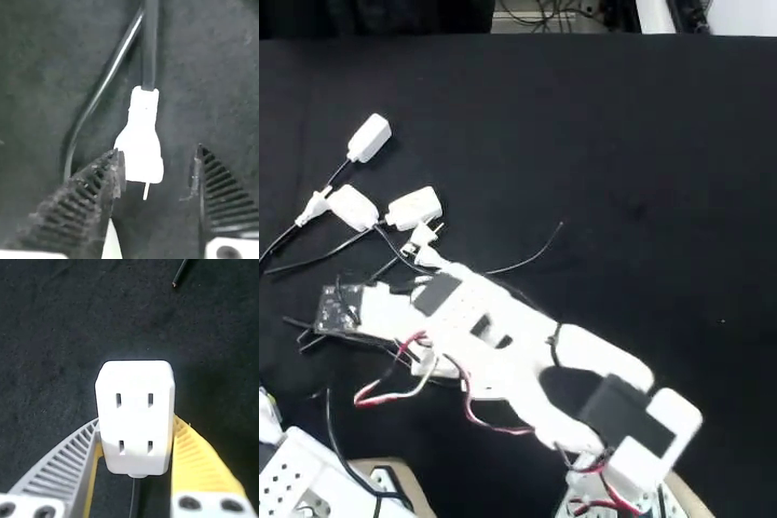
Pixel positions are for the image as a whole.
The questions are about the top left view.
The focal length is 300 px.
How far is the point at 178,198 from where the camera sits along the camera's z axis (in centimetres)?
14.3

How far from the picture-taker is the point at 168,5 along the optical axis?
0.107 meters

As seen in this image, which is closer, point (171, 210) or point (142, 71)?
point (142, 71)

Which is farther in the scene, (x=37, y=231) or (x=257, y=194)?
(x=257, y=194)

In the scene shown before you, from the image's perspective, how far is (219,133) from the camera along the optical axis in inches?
5.07

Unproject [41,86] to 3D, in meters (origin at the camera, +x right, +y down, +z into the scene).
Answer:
(-0.034, -0.017, 0.120)

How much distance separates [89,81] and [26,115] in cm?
3.0

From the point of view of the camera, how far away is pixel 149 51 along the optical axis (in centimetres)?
11.4

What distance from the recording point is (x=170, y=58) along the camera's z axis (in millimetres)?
115

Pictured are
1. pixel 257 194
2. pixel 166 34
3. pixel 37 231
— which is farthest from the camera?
pixel 257 194

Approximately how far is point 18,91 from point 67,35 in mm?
30

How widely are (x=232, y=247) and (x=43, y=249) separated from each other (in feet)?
0.163

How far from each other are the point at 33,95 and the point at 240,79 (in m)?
0.084

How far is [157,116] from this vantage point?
12.5 cm

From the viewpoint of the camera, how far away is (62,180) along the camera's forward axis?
0.452ft

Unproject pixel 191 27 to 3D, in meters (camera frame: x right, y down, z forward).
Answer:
(0.023, -0.038, 0.111)

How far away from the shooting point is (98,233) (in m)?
0.096

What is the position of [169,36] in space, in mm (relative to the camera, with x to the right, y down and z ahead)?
(15, -35, 112)

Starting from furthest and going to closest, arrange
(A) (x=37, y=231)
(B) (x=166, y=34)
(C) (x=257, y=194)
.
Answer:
(C) (x=257, y=194) > (B) (x=166, y=34) > (A) (x=37, y=231)

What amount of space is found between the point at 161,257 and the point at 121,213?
3.5 centimetres

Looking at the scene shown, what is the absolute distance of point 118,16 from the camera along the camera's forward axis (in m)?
0.109

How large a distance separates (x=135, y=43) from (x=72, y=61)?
0.025 metres

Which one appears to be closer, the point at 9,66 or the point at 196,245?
the point at 9,66
